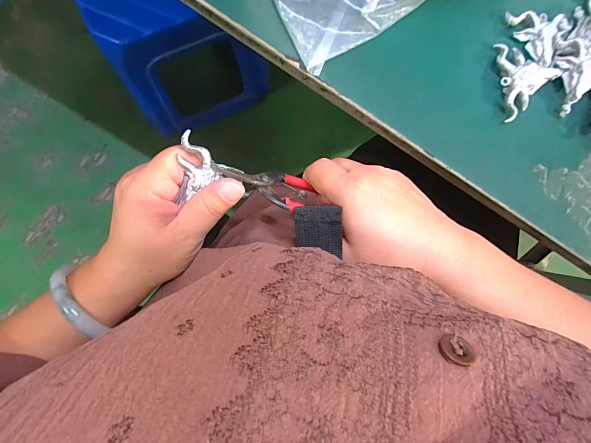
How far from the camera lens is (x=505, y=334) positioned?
129 millimetres

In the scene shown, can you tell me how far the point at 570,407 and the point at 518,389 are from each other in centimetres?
1.6

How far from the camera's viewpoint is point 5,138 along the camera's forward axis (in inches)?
35.27

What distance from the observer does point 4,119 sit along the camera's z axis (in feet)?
2.939

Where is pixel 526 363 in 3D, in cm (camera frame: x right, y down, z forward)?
(8.7, 5.4, 12.3)

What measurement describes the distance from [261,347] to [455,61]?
27.2 centimetres

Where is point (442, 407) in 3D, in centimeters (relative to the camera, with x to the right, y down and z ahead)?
(4.7, 6.0, 10.5)

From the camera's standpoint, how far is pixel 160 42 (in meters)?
0.585

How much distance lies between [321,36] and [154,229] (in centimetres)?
18.9

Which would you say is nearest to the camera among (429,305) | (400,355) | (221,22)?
(400,355)

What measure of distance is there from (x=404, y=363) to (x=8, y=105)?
47.28 inches

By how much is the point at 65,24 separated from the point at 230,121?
19.82 inches

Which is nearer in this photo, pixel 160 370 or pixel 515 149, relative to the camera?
pixel 160 370

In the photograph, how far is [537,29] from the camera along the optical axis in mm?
258

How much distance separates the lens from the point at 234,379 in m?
0.098

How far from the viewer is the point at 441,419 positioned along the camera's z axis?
103 millimetres

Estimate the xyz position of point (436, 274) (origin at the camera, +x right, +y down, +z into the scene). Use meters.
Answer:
(0.087, 0.032, 0.199)

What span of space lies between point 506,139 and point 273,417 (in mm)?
278

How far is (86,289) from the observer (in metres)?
0.211

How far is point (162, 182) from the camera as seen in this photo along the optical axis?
0.201m

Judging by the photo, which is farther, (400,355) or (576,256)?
(576,256)

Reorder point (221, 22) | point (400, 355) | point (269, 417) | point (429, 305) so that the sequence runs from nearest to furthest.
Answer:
point (269, 417) → point (400, 355) → point (429, 305) → point (221, 22)
